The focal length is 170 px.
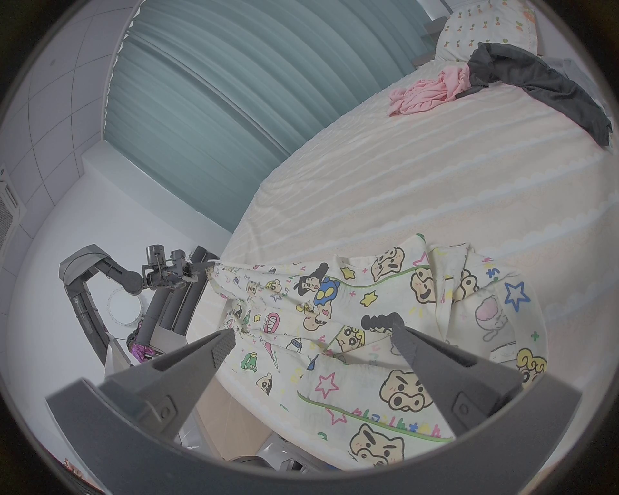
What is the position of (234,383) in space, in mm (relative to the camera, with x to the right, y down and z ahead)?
(-165, 300, 288)

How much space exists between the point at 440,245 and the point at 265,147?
1.676 metres

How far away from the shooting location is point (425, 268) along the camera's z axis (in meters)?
0.138

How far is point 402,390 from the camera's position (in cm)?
10.1

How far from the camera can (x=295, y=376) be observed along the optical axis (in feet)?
0.596

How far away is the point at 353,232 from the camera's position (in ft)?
0.950

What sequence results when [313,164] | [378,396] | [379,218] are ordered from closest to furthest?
[378,396] < [379,218] < [313,164]

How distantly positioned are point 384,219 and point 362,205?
7.2cm

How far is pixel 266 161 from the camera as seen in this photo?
60.34 inches

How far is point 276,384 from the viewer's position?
8.04 inches

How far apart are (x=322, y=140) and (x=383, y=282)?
0.946 metres

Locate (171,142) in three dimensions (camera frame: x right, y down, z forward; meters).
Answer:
(-1.586, -1.204, 1.365)

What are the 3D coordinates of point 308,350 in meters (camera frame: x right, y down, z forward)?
(-0.001, 0.136, 0.199)

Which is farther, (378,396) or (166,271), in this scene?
(166,271)

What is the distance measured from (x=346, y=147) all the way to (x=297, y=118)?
3.309ft

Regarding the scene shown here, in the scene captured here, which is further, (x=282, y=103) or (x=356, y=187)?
(x=282, y=103)

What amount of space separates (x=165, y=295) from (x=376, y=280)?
2.451 m

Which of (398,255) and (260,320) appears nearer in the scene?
(398,255)

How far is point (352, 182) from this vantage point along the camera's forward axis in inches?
15.12

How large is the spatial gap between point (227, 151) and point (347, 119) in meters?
1.291

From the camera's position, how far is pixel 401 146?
12.63 inches

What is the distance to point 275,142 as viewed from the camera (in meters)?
1.378

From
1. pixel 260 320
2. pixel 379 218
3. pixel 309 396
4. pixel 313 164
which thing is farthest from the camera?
pixel 313 164
